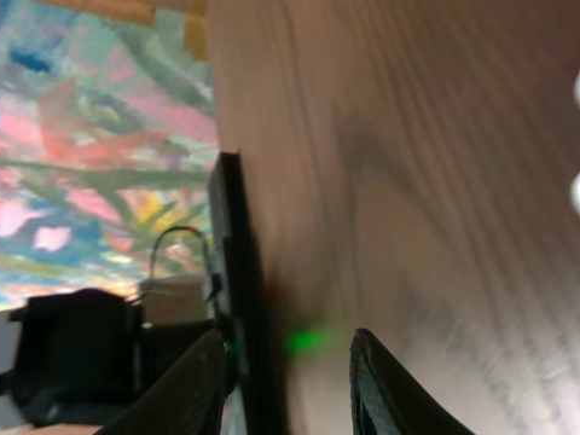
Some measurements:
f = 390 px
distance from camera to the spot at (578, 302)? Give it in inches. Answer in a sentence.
Along the camera's viewing axis, the spot at (578, 302) is 4.2 in out.
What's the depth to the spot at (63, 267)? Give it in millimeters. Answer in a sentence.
Measured from the camera, the spot at (63, 267) is 1364 mm away.
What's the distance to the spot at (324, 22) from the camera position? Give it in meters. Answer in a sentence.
The spot at (324, 22) sits 0.248 m from the camera.
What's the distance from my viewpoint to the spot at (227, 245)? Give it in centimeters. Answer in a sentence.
The spot at (227, 245) is at a depth of 35.2 cm.
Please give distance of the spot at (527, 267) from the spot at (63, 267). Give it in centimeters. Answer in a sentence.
In the real scene, the spot at (527, 267) and the spot at (63, 267) are separated by 152.5 cm, point to point.
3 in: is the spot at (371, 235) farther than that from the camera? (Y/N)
Y.
